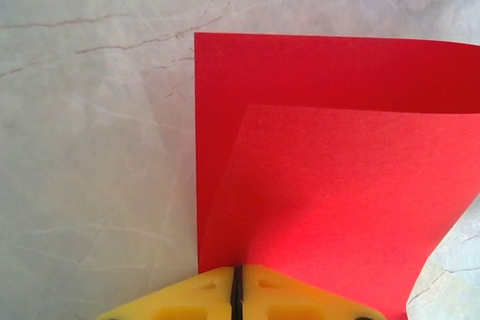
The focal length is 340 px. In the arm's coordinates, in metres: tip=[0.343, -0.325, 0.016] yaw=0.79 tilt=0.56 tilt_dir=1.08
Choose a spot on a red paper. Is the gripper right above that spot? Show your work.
Red paper: pixel (327, 195)
Where the gripper would land: (234, 281)
Offset right in the image ≈ 0.022 m
Offset up in the image ≈ 0.025 m
Image right, in the arm's axes = (cos(yaw), sin(yaw)) = (cos(0.79), sin(0.79)) = (0.704, 0.710)
Image up, in the arm's axes = (-sin(yaw), cos(yaw)) = (-0.710, 0.704)
Move = offset right * image right + offset up * image up = 0.022 * (0.704, 0.710) + 0.025 * (-0.710, 0.704) = (-0.002, 0.033) m
Target = tip + move = (0.343, -0.325) + (-0.002, 0.033) = (0.341, -0.292) m
Distance to move = sqrt((-0.002)^2 + 0.033^2) = 0.033 m
Lined up (within 0.02 m)? 0.033 >= 0.02, so no
